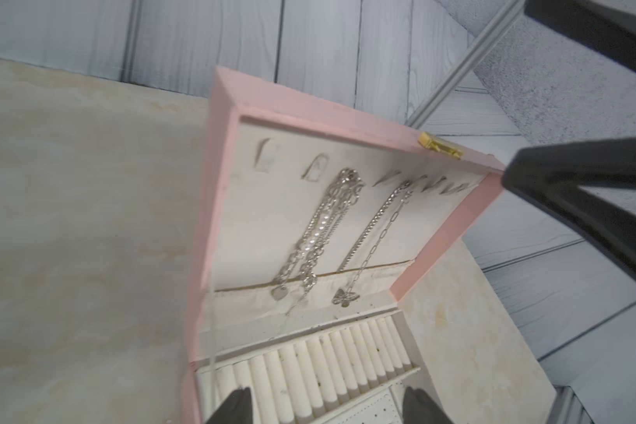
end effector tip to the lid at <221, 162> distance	8.3 cm
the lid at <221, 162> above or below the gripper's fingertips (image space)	above
